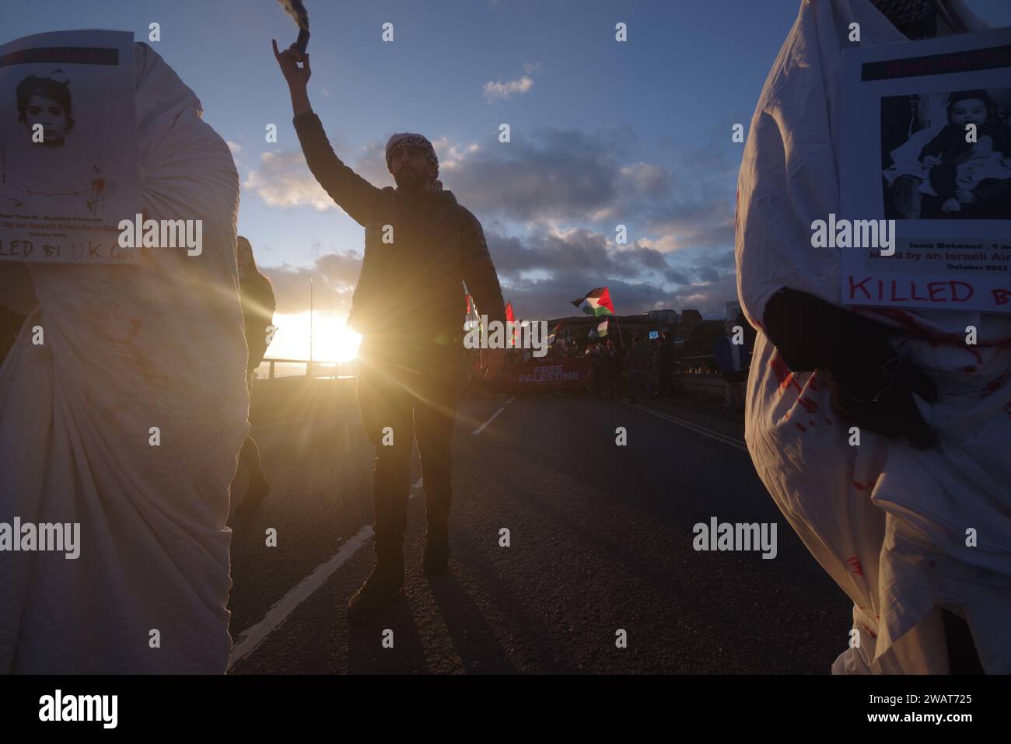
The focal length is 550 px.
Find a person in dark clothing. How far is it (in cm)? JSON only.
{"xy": [404, 333], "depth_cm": 204.6}
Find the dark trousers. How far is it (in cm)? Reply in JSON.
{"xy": [408, 420], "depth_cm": 205.3}
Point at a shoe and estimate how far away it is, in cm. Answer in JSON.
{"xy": [376, 592], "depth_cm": 183.5}
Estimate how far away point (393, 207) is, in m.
2.029
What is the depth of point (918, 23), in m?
1.159
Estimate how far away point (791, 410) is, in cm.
110.8
